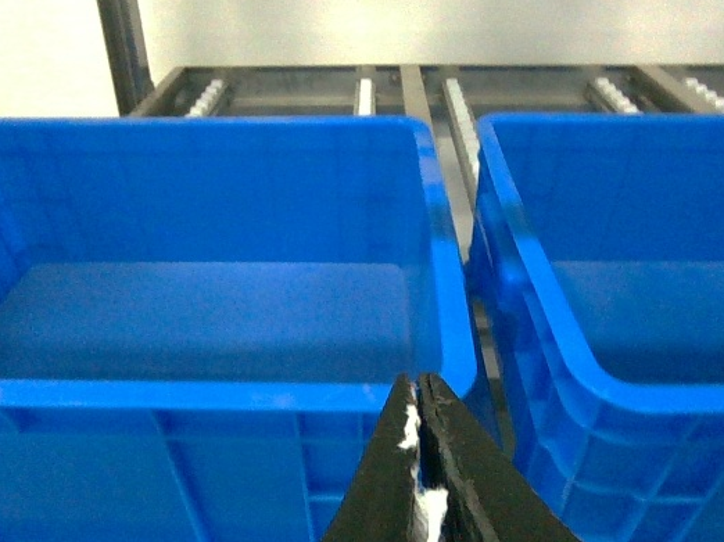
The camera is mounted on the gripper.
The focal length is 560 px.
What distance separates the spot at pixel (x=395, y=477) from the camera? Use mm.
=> ~73 mm
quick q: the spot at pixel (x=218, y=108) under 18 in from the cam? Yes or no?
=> no
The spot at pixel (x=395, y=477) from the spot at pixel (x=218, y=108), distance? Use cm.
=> ~105.2 cm
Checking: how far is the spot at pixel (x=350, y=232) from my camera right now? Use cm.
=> ~55.0 cm
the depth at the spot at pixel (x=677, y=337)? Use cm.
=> ~50.2 cm
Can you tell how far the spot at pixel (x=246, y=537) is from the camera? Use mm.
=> ~308 mm
